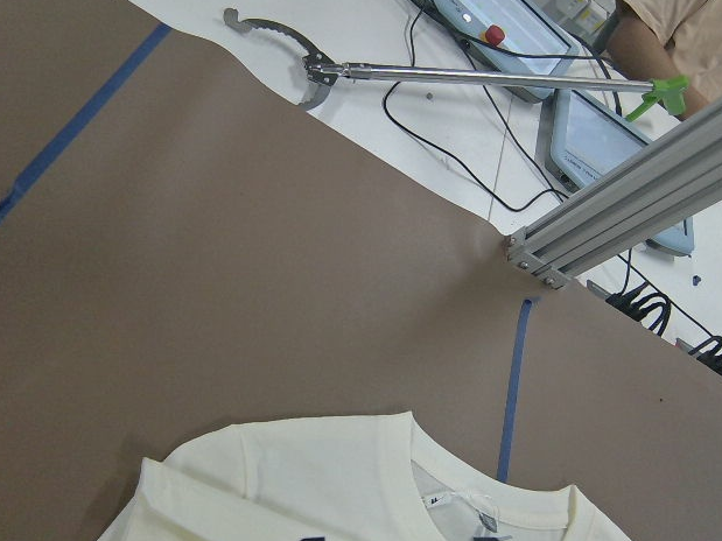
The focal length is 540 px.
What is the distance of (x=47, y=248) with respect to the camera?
335 millimetres

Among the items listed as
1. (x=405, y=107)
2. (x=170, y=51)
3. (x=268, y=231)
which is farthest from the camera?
(x=405, y=107)

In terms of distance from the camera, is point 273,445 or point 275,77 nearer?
point 273,445

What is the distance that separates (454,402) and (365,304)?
4.14 inches

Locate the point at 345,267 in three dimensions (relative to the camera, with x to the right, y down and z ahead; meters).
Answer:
(-0.012, -0.002, 0.436)

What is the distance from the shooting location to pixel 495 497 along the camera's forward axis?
0.409 metres

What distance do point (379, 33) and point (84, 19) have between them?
0.448 meters

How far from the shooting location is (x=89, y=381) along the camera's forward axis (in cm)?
31.5

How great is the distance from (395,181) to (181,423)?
11.24 inches

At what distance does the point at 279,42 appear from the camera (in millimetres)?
662

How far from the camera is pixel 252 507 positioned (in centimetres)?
32.5

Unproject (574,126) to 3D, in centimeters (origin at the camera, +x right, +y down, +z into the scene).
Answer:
(34.1, -23.0, 86.8)

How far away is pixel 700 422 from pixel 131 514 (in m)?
0.556

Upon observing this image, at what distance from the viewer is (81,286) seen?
0.335 m

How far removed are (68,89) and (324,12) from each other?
1.435 ft

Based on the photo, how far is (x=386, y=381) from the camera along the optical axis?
409mm

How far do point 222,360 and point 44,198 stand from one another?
0.153m

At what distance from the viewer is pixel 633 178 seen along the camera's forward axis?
417 millimetres

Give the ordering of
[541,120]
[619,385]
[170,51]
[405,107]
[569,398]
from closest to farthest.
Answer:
1. [170,51]
2. [569,398]
3. [619,385]
4. [405,107]
5. [541,120]

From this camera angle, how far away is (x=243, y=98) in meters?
0.460

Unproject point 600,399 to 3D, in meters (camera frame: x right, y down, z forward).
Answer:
(0.226, 0.122, 0.510)

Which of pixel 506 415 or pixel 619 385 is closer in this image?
pixel 506 415

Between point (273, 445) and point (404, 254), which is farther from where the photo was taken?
point (404, 254)
